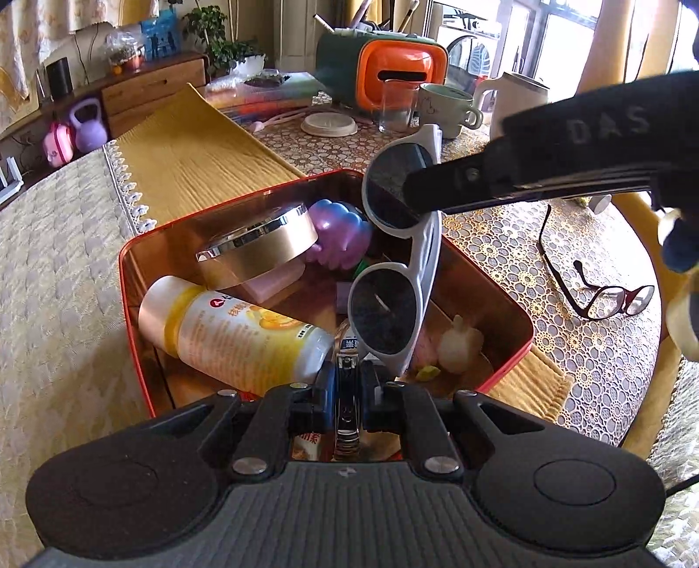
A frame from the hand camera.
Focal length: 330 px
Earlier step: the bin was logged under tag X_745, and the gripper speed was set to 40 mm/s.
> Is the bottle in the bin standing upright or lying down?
The bottle is lying on its side.
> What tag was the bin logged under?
X_745
> Quick one: depth of the white sunglasses at (x=396, y=271)? Round it.
~16cm
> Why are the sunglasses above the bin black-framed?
They aren't; their frame is white.
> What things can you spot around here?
I can see a red bin holding a bottle, a round container and a purple toy, along with sunglasses, eyeglasses, mugs, a glass, a toaster and a plant.
> What's farther from the viewpoint: the crowded red tin at (x=131, y=280) or the point at (x=347, y=413)?
The crowded red tin
